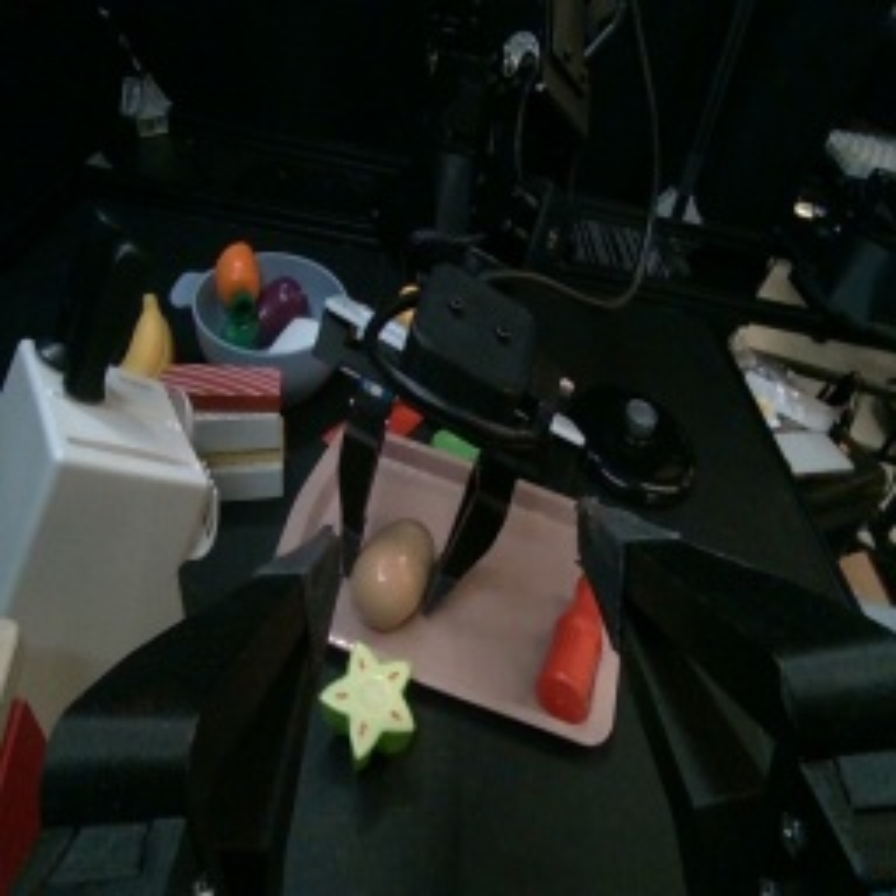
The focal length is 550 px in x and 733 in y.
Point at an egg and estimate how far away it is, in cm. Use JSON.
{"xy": [386, 582], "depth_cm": 32.7}
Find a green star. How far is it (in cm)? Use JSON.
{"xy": [365, 705], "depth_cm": 27.5}
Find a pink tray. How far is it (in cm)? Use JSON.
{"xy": [488, 645], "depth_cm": 33.9}
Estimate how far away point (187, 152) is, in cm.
70.1
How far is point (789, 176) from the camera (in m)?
0.699
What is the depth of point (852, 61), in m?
0.635
